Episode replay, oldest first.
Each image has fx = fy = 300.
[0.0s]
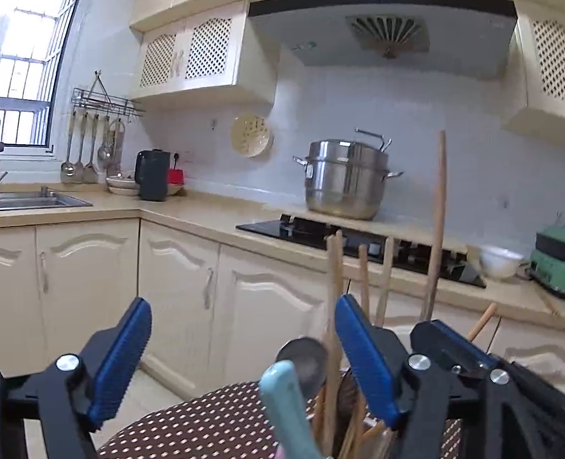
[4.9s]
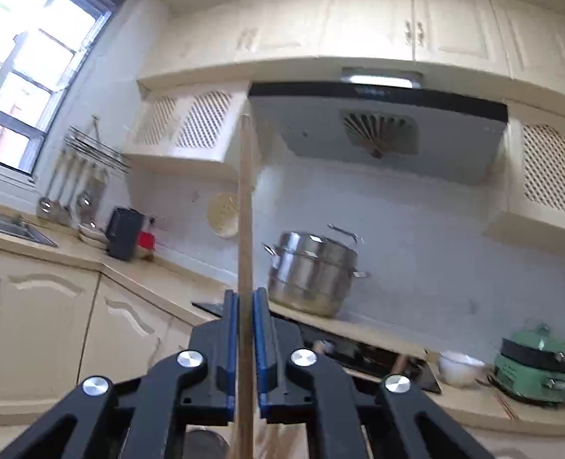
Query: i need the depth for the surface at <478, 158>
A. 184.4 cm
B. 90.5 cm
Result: B. 90.5 cm
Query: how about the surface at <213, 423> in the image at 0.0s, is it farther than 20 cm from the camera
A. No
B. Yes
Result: B. Yes
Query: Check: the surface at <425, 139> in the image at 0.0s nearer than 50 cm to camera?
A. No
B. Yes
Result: A. No
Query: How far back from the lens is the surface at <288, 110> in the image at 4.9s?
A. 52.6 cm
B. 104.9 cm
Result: B. 104.9 cm
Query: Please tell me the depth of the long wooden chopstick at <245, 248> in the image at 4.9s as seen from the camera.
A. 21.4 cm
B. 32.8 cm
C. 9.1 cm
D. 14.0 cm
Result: D. 14.0 cm
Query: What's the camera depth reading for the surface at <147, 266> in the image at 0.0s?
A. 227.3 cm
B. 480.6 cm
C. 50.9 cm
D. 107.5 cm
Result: D. 107.5 cm
